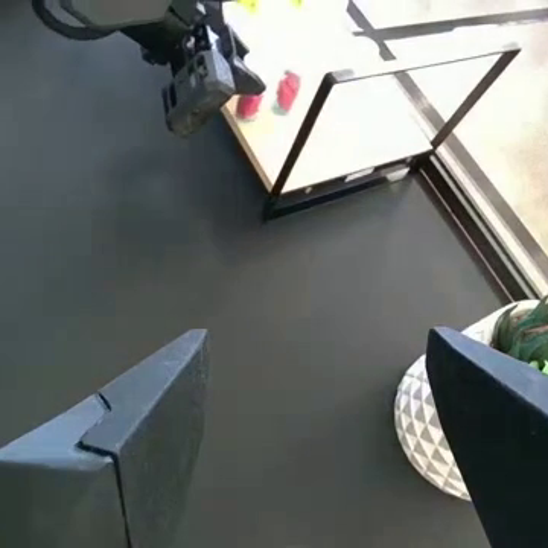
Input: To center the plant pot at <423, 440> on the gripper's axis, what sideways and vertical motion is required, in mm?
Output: right 96 mm, then down 198 mm
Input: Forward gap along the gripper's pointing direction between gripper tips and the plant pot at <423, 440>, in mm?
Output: roughly 216 mm
